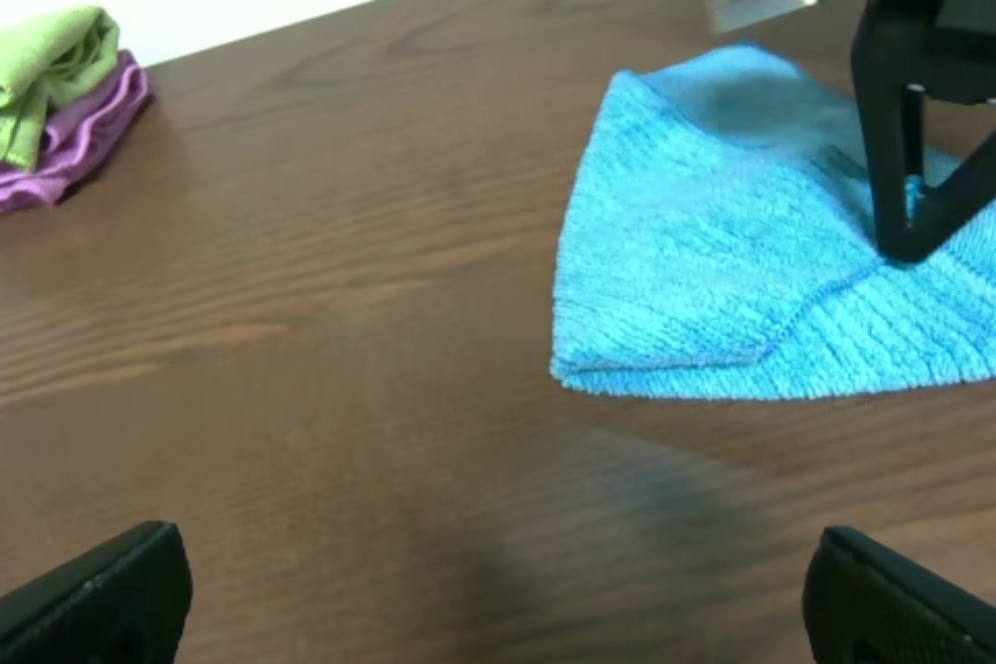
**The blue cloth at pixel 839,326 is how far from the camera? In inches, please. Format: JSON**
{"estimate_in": 9.8}

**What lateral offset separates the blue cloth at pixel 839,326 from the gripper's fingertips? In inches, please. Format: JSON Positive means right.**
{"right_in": 5.1}

